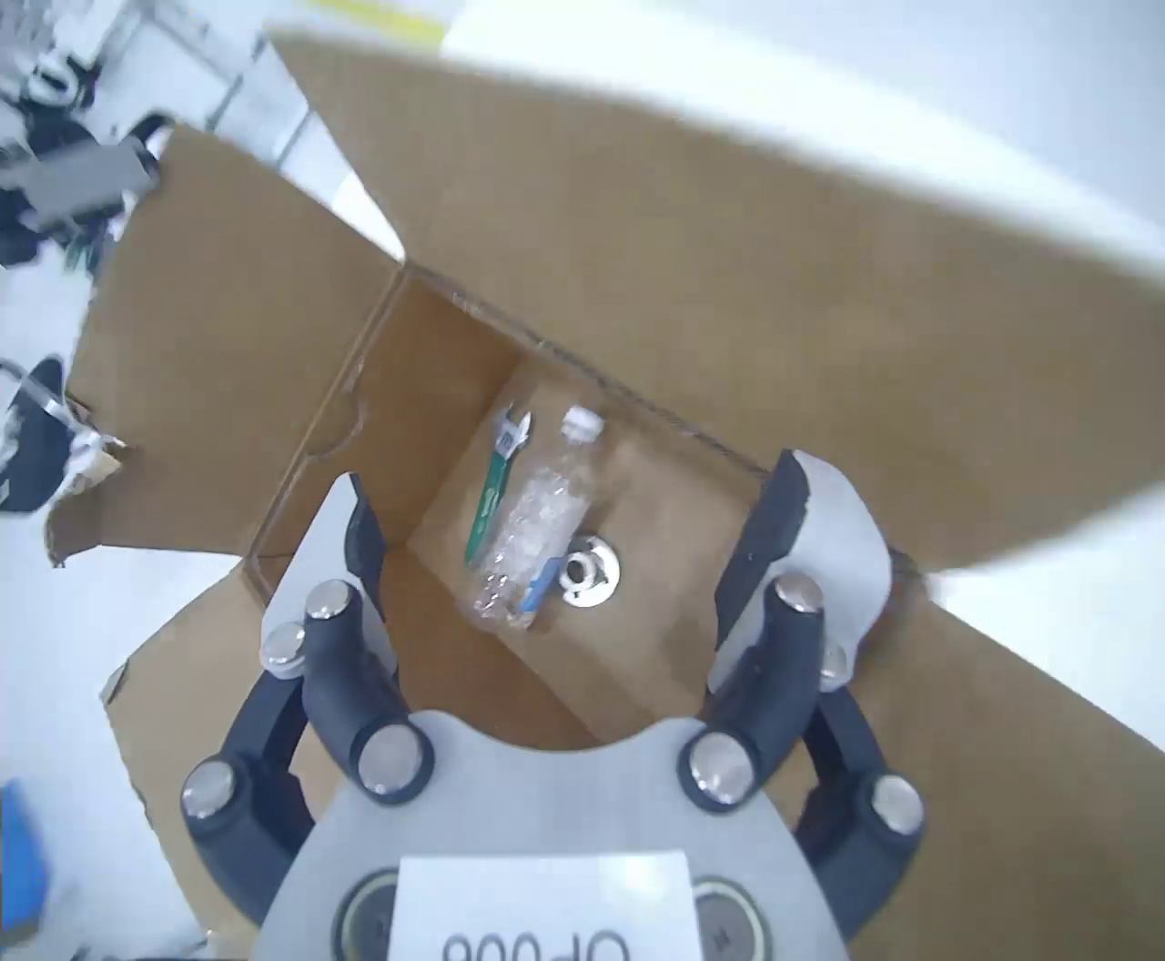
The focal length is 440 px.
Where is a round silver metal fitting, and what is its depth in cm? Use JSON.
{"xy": [587, 569], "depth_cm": 34.2}
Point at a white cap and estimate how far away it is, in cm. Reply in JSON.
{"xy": [582, 424], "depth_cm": 33.7}
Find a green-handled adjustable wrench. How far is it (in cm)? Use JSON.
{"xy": [496, 483], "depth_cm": 39.3}
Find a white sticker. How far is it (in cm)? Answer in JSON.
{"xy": [541, 902], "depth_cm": 4.5}
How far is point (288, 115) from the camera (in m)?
1.65
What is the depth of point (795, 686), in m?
0.07
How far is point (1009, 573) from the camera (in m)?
0.25
